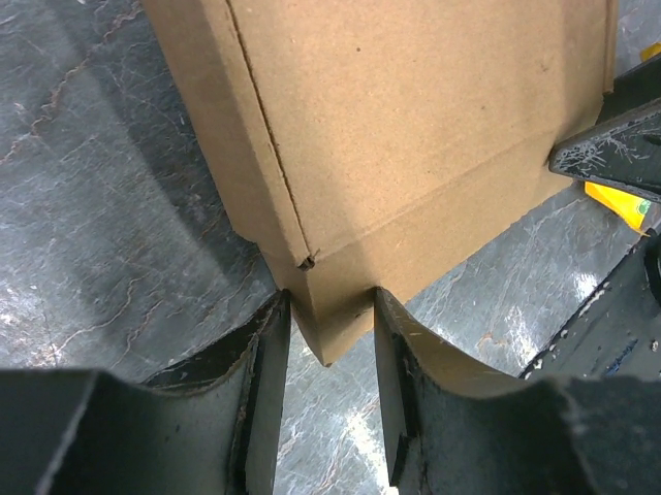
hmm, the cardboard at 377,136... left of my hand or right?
Right
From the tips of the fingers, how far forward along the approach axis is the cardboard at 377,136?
2.3cm
